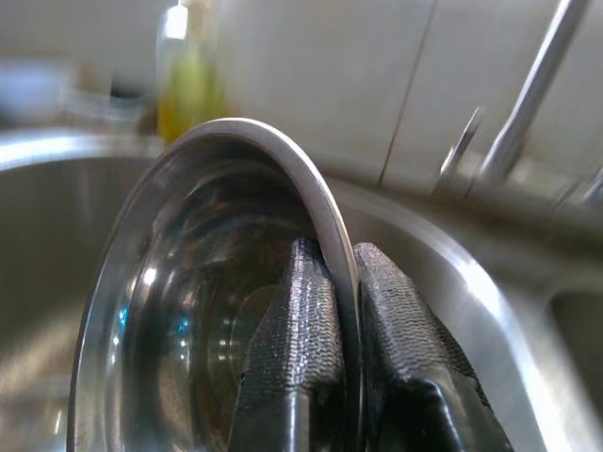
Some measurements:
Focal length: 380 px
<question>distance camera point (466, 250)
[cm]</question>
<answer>From the look of it, point (466, 250) is 33.7 cm from the camera.</answer>
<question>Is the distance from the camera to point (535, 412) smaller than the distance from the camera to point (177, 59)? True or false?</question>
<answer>True.</answer>
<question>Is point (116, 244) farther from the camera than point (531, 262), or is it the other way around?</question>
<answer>Of point (116, 244) and point (531, 262), the one sitting further away is point (531, 262).</answer>
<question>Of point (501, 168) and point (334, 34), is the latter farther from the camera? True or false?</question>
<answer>True.</answer>
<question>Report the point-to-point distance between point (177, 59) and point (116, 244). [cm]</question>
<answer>The 3D distance between point (177, 59) and point (116, 244) comes to 25.6 cm.</answer>
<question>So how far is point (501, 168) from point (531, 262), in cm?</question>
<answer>The distance from point (501, 168) to point (531, 262) is 10.3 cm.</answer>
